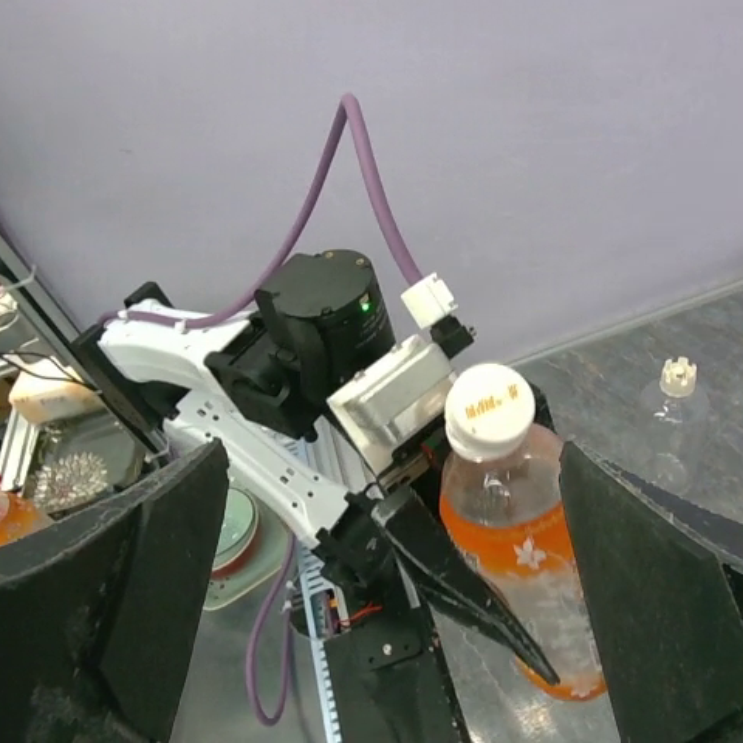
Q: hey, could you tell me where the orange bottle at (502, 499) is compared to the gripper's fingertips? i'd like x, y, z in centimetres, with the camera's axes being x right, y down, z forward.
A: (3.9, 2.5, 7.1)
